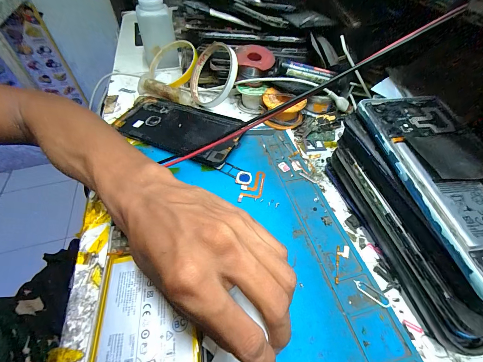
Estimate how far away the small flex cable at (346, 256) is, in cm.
18.7
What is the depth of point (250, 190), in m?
0.237
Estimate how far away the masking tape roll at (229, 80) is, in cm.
32.3
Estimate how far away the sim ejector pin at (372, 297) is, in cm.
17.5
